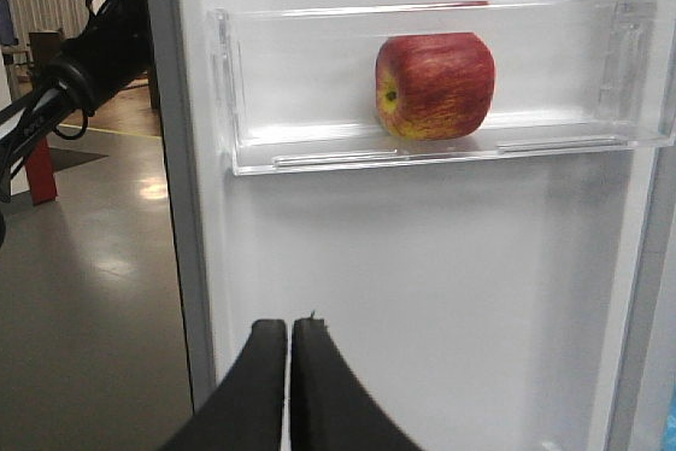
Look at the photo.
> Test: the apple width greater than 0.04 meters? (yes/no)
Yes.
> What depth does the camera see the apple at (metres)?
0.367
